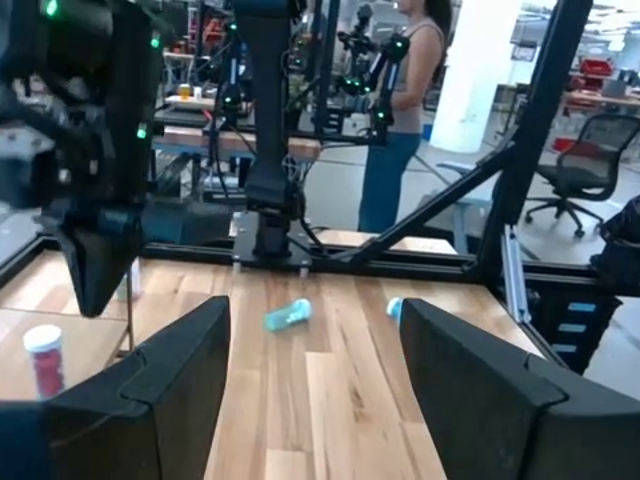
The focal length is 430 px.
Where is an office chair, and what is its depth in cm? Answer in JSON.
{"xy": [587, 150], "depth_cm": 327.3}
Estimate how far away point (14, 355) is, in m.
0.40
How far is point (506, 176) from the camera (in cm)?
63.8
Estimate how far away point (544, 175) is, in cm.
338.9
